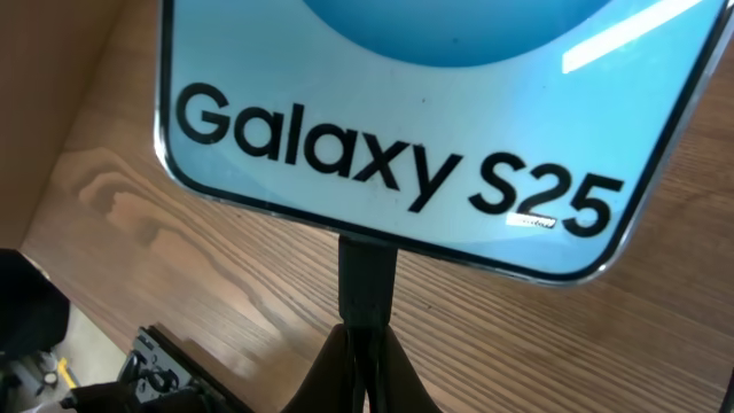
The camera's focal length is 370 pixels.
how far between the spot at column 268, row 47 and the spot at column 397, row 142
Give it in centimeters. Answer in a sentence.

It comes to 2.2 centimetres.

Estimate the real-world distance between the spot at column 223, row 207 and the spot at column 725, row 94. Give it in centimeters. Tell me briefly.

50.9 centimetres

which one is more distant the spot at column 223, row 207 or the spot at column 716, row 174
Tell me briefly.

Probably the spot at column 223, row 207.

